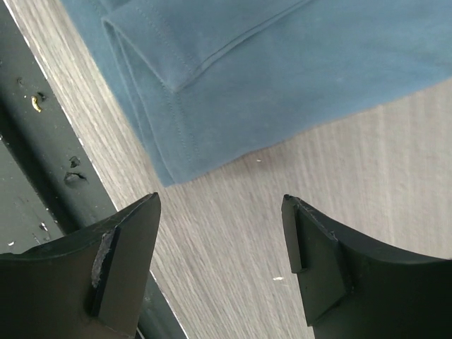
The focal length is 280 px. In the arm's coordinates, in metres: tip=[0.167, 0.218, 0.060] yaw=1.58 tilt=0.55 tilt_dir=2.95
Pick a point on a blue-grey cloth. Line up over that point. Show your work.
Blue-grey cloth: pixel (214, 80)
Where the gripper would land: (214, 172)
Gap right in the image: about 0.001 m
Gap up in the image: about 0.062 m
Image right, in the arm's axes = (cos(yaw), sin(yaw)) = (cos(1.58), sin(1.58)) = (-0.009, 1.000)
Image up, in the arm's axes = (-sin(yaw), cos(yaw)) = (-1.000, -0.009)
Move = gap right * image right + gap up * image up = 0.001 * (-0.009, 1.000) + 0.062 * (-1.000, -0.009) = (-0.062, 0.000) m
New position = tip + move = (0.167, 0.218) + (-0.062, 0.000) = (0.105, 0.218) m
Length of the move = sqrt((-0.062)^2 + 0.000^2) = 0.062 m
Lined up to begin with (within 0.02 m)? 0.062 >= 0.02, so no
